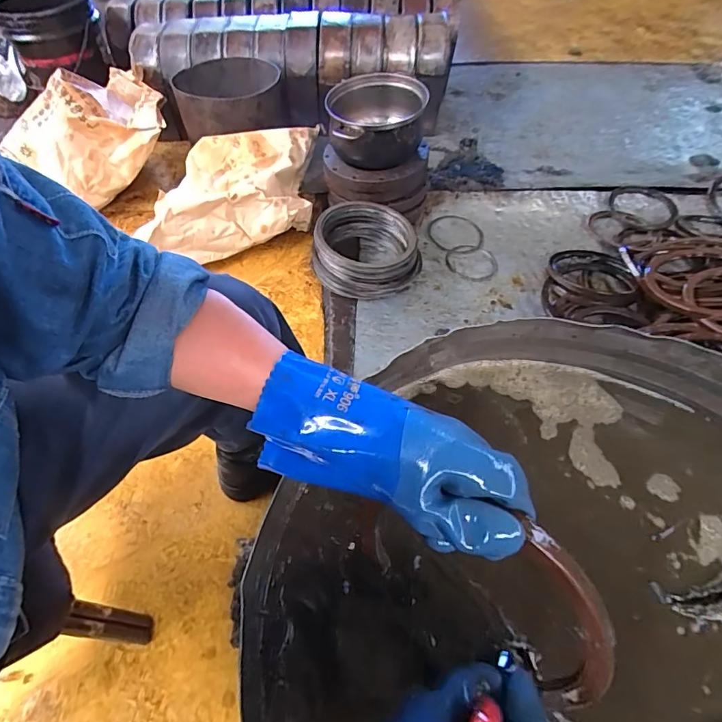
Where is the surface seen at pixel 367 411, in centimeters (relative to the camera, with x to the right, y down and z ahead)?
(0.3, 3.5, 34.2)

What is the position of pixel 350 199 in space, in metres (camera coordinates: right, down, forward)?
(-0.026, -0.373, 1.004)

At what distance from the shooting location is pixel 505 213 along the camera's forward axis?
114.5 cm

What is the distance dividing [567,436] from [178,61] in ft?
4.622

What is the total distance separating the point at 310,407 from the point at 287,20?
1433 mm

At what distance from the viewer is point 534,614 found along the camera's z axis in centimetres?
43.9

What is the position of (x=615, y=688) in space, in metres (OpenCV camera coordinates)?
(0.200, 0.258, 0.419)

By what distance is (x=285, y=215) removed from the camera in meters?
0.981

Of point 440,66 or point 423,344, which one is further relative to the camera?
point 440,66

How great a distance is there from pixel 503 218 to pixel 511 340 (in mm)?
717

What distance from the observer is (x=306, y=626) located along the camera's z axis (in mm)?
423

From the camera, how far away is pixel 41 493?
400 mm

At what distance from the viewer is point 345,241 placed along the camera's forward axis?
3.422 feet

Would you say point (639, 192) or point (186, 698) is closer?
point (186, 698)

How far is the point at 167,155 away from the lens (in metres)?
1.305

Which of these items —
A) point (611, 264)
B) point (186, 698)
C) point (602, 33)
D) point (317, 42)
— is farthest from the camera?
point (602, 33)

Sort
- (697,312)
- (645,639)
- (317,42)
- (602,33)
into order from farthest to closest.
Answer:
1. (602,33)
2. (317,42)
3. (697,312)
4. (645,639)

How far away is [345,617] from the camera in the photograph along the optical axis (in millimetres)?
429

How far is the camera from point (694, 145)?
1.520 m

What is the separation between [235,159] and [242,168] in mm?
28

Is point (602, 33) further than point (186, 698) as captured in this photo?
Yes

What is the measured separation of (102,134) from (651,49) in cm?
241.9

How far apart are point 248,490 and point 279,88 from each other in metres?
1.070
